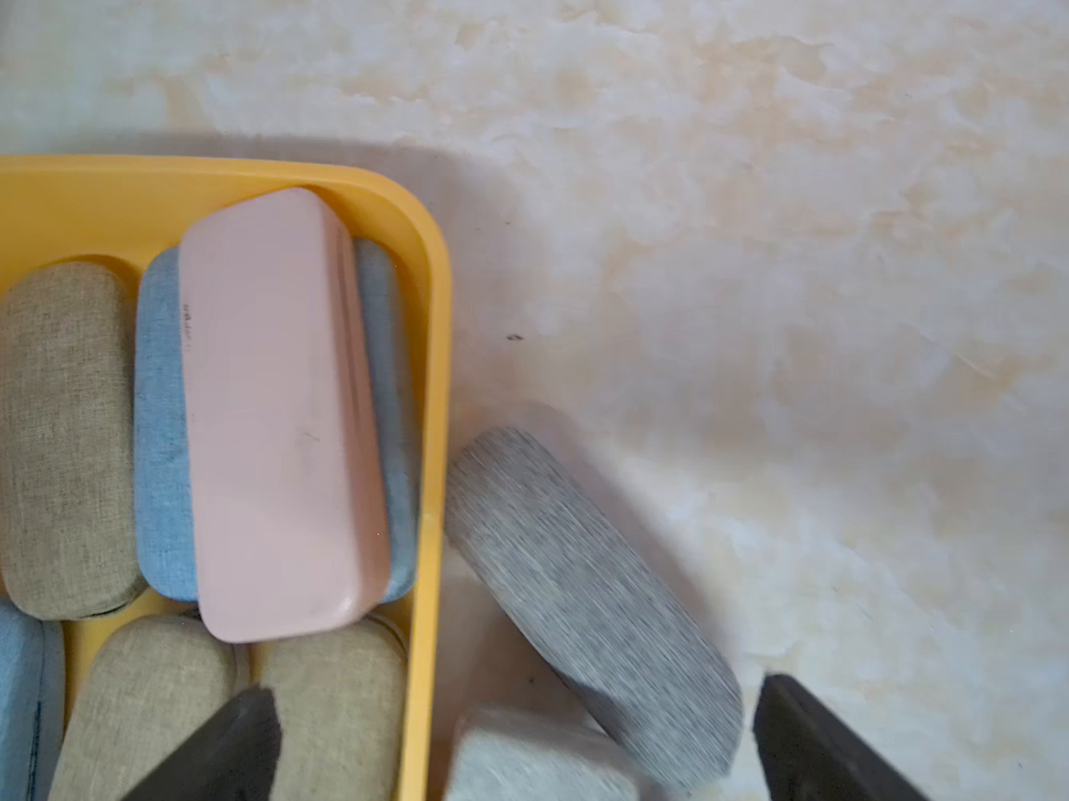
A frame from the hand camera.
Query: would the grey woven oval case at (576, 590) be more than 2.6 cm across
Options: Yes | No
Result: Yes
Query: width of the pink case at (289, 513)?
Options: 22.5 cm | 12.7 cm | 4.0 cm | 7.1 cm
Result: 7.1 cm
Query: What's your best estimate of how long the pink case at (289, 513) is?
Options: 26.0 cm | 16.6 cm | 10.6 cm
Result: 16.6 cm
